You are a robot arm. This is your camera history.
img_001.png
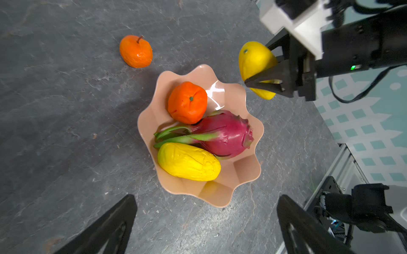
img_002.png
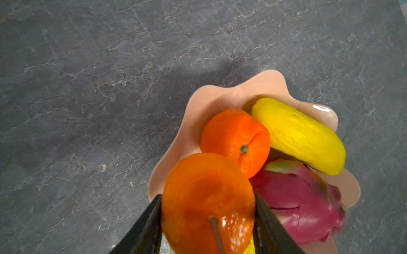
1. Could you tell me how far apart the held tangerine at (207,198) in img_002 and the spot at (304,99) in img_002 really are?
~27.2 cm.
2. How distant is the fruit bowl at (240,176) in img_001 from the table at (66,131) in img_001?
~30.8 cm.
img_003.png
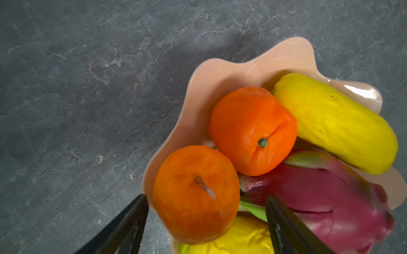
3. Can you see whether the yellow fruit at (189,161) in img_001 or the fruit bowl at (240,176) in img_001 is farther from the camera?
The fruit bowl.
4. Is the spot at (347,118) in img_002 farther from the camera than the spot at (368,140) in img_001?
No.
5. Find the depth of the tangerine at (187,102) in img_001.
~23.8 cm.
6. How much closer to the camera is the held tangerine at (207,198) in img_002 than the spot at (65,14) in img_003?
9.1 cm.
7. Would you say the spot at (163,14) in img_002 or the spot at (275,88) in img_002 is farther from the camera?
The spot at (163,14) in img_002.
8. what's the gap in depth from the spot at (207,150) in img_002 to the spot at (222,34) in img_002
~9.0 cm.
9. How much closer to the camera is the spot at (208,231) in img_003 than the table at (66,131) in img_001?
14.5 cm.
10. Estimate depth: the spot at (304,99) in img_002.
~26.2 cm.
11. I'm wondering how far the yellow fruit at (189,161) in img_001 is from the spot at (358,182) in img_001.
~72.4 cm.
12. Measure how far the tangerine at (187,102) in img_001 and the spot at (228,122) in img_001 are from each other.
~8.0 cm.
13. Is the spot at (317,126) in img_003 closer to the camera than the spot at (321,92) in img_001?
Yes.
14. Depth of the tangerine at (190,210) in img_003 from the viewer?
~8.1 cm.
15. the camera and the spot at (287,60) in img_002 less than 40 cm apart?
Yes.
